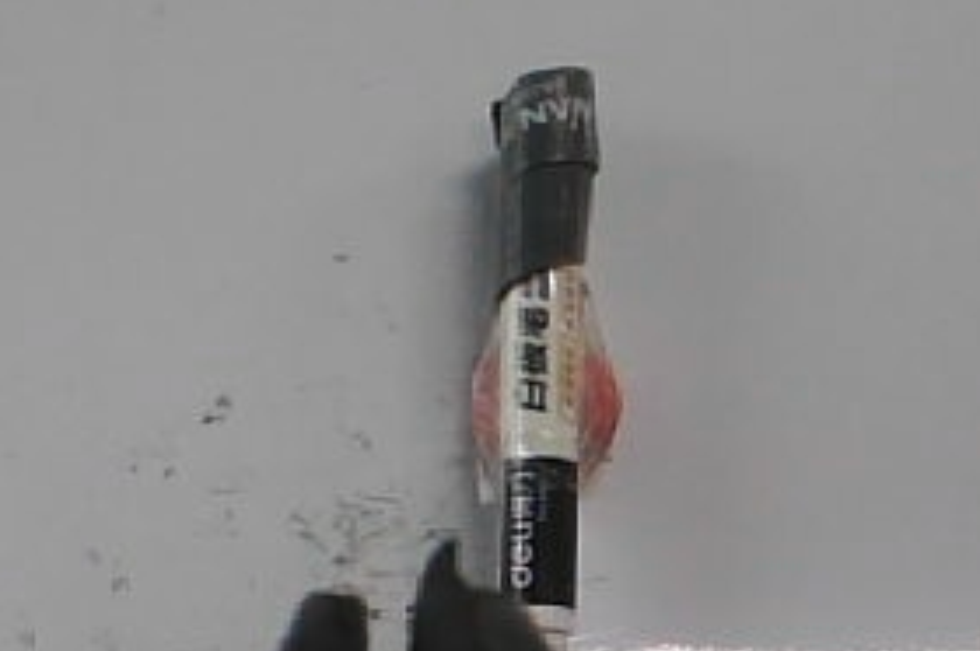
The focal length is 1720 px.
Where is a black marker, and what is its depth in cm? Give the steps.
Pixel: (544, 120)
Endpoints: (495, 358), (586, 358)
Span in the image = 586 − 495 = 91 px
True span ≈ 1.8 cm
Depth = focal length × true span / span in the image = 1720 × 1.8 / 91 = 34.0 cm
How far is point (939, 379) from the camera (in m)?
0.35
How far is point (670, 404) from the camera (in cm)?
35.5
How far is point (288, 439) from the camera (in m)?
0.35
